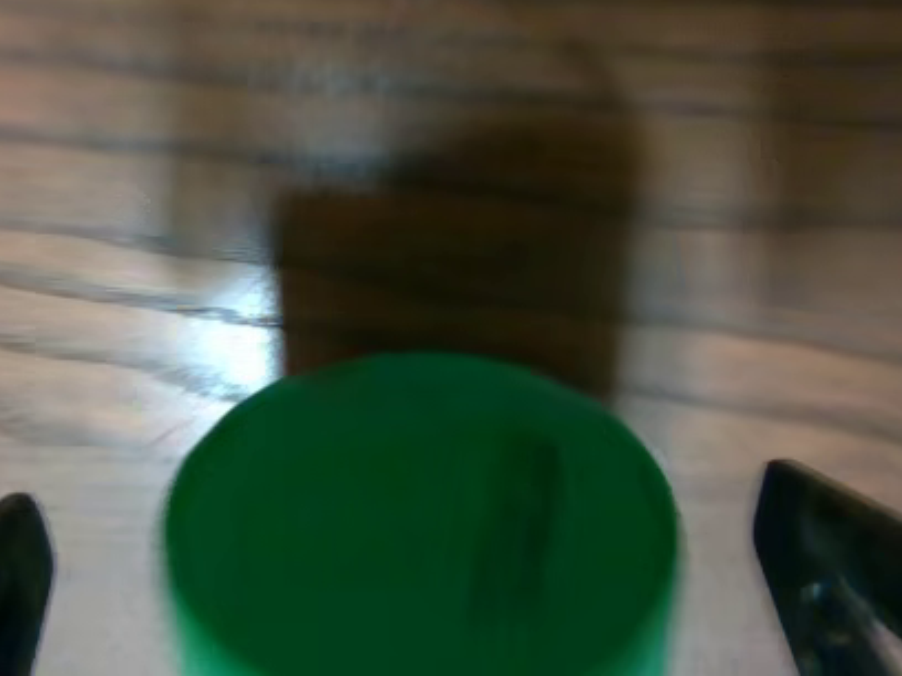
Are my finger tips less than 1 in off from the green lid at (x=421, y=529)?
Yep

